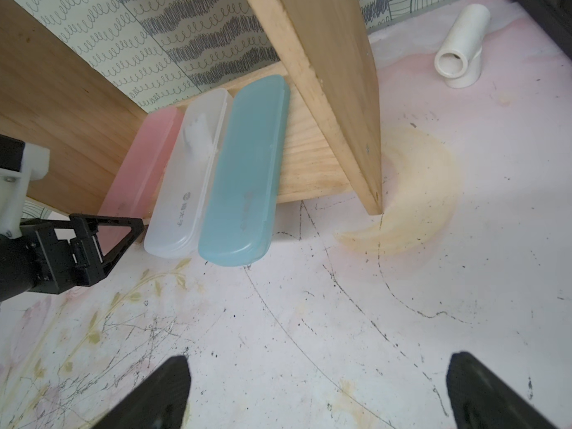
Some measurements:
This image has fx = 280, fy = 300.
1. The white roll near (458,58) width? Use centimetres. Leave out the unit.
4.0
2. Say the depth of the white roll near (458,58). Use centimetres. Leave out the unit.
28.5
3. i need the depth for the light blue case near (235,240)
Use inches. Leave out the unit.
9.8
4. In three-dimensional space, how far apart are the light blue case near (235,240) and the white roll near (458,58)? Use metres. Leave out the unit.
0.281
